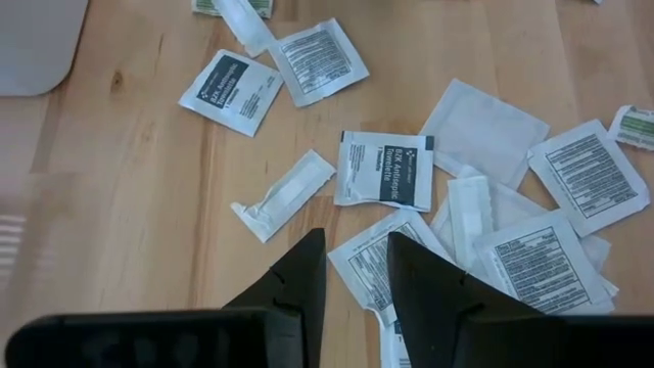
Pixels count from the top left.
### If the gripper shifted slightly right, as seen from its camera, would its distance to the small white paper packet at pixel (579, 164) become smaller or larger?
Smaller.

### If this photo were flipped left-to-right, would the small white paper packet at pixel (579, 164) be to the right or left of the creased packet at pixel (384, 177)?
Left.

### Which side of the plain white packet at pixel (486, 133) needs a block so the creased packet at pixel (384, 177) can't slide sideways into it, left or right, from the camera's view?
Left.

